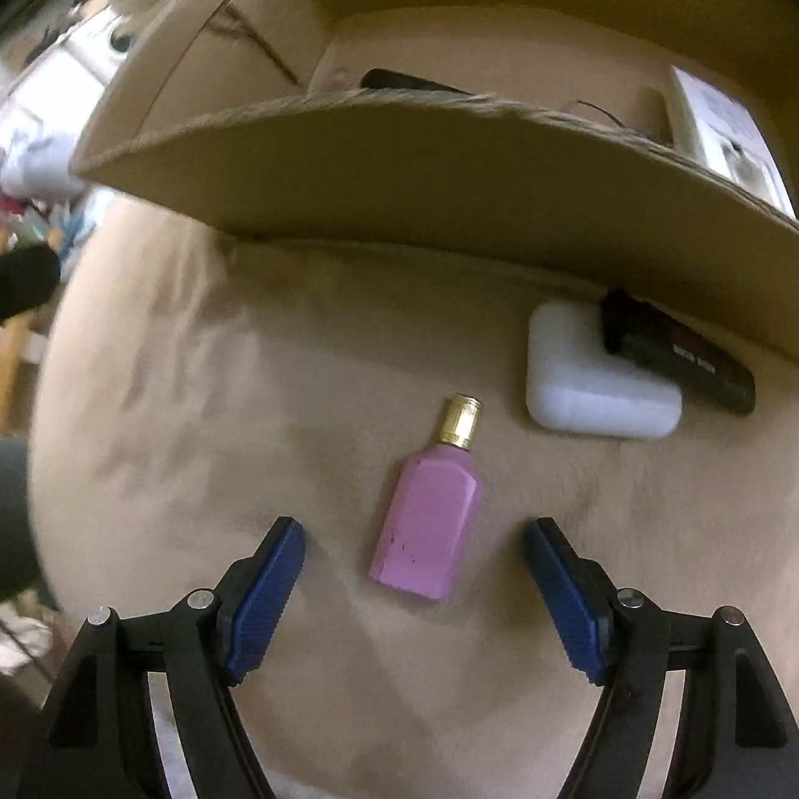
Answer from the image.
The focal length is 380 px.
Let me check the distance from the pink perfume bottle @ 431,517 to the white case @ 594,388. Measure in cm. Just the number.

6

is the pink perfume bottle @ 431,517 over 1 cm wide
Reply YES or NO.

YES

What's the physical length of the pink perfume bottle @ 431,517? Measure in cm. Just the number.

6

